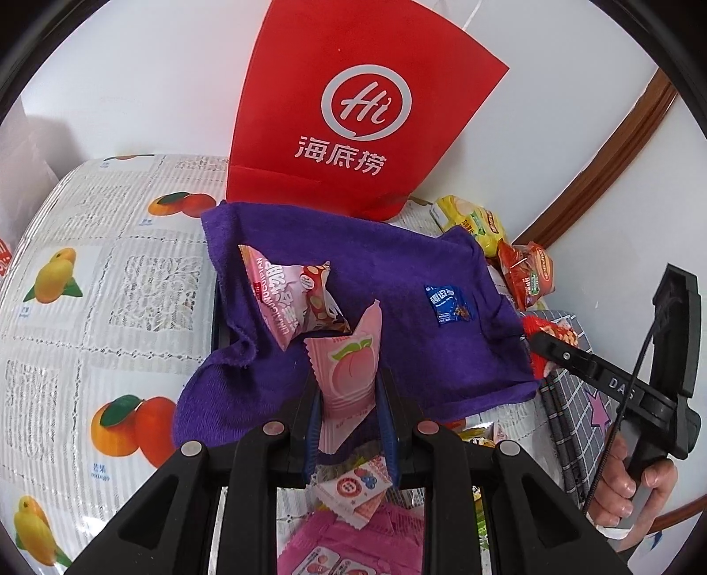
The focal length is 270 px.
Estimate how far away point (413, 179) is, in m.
0.291
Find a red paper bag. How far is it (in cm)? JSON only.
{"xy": [354, 111], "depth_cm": 20.2}
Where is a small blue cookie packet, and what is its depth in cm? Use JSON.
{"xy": [448, 303], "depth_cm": 29.1}
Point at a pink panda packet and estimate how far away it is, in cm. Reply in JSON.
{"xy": [292, 297], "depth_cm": 17.4}
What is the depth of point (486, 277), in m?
0.334
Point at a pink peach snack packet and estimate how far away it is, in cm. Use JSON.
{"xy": [349, 376], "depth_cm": 10.6}
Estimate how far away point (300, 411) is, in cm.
8.3
